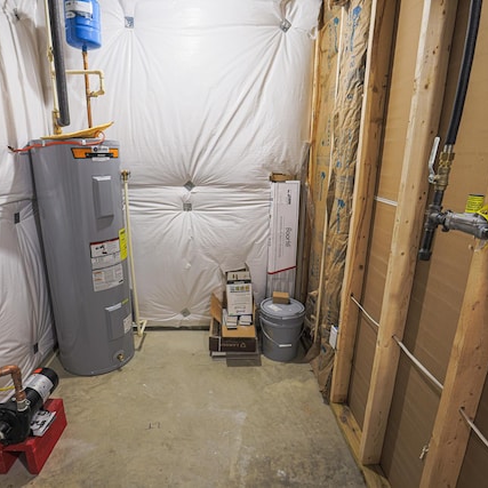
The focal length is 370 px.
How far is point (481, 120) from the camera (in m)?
1.183
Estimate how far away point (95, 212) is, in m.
2.045
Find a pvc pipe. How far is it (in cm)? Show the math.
Position in the image: (132, 258)
Opposite edges: (124, 170), (141, 336)
Apparent span = sqrt((141 - 124)^2 + (336 - 170)^2) = 167 px
Physical span: about 121.7 cm
Distance = focal length * physical span / apparent span = 370 * 121.7 / 167 = 269.6 cm
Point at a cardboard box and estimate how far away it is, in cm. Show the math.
Position in the image: (282, 237)
Opposite edges: (279, 290), (286, 182)
Apparent span = sqrt((286 - 279)^2 + (290 - 182)^2) = 108 px
Physical span: about 75.8 cm
Distance = focal length * physical span / apparent span = 370 * 75.8 / 108 = 259.7 cm
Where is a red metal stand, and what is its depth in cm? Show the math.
Position in the image: (33, 444)
Opposite edges: (0, 473), (65, 414)
Apparent span = sqrt((65 - 0)^2 + (473 - 414)^2) = 88 px
Physical span: about 39.5 cm
Distance = focal length * physical span / apparent span = 370 * 39.5 / 88 = 166.1 cm
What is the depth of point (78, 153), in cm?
195.0
